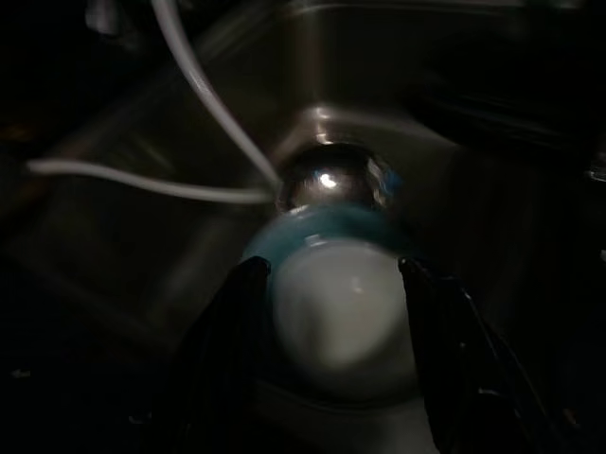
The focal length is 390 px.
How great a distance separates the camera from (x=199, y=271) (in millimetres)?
433

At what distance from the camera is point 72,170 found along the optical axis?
0.327 meters

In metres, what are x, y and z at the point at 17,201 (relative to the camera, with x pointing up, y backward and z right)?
(0.015, -0.304, -0.229)

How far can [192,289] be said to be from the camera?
42.1 cm

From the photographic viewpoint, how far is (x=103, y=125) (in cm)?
35.7

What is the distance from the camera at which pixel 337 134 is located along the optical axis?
1.860 ft

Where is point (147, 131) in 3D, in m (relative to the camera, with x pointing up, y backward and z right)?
(0.090, -0.387, -0.159)

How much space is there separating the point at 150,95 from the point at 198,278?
19.8cm

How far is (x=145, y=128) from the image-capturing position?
0.384 metres

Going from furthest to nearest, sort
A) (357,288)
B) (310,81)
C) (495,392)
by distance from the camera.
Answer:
(310,81), (357,288), (495,392)

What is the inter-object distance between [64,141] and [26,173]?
1.76 inches

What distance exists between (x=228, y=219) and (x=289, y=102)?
21.4 cm

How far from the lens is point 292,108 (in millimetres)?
578

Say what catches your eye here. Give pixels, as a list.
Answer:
- chrome drain fitting (331, 181)

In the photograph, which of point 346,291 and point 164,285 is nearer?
point 346,291

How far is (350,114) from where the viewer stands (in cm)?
57.6

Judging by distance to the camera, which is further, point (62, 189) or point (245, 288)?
point (62, 189)
